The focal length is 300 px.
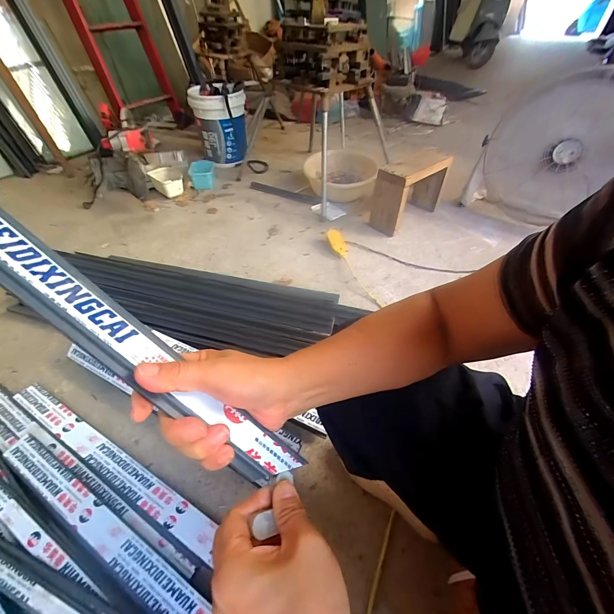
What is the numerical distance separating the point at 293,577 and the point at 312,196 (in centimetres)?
154.4

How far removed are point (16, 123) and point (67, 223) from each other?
106.2cm

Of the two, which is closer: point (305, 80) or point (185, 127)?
point (305, 80)

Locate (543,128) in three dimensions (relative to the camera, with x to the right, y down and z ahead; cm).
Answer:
(99.5, -75.1, 127.0)

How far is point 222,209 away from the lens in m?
1.49

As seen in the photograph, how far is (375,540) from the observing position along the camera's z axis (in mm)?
586

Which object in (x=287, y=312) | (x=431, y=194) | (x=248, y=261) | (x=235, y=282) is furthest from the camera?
(x=431, y=194)

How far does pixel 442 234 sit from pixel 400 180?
36.0cm

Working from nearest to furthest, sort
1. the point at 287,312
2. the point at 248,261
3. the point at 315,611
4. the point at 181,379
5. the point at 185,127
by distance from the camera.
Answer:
1. the point at 315,611
2. the point at 181,379
3. the point at 287,312
4. the point at 248,261
5. the point at 185,127

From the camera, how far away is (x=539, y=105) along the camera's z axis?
49.01 inches

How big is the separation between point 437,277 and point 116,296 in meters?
1.10

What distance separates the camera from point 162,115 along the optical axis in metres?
2.34

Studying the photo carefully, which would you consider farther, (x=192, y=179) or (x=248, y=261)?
(x=192, y=179)

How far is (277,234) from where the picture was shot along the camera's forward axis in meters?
1.35

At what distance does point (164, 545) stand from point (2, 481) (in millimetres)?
361

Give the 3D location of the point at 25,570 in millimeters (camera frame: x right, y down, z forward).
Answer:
(-463, 432, 495)

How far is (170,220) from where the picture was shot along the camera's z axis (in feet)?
4.53

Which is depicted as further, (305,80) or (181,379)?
(305,80)

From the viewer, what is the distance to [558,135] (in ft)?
4.20

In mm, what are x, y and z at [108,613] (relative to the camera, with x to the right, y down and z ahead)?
(-307, 474, 466)

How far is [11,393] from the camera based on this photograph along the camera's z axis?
0.78 meters

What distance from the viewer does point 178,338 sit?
2.886 feet

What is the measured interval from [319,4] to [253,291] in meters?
1.30
